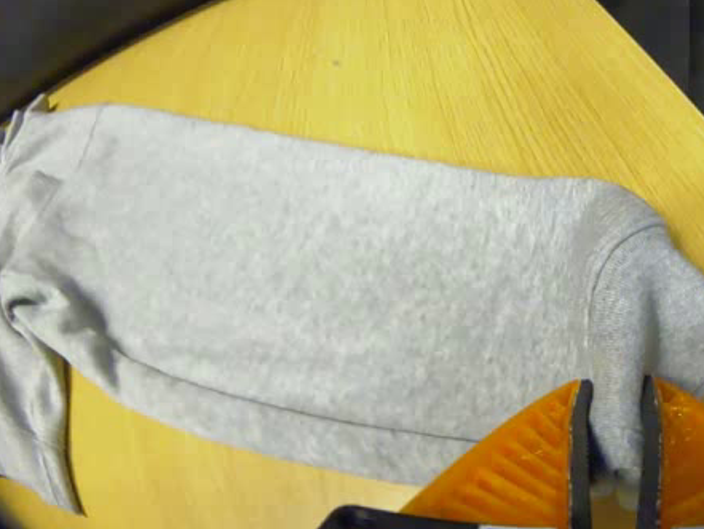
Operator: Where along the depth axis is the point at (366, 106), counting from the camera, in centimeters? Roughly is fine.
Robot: ~35 cm
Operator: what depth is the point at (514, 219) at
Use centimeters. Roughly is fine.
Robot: ~23 cm
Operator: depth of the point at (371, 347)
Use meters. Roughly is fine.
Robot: ~0.22 m
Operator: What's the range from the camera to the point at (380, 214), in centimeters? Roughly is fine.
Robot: ~26 cm
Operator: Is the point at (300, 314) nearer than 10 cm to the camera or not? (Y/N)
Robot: N
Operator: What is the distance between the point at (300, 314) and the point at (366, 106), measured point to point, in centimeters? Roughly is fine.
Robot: ~19 cm
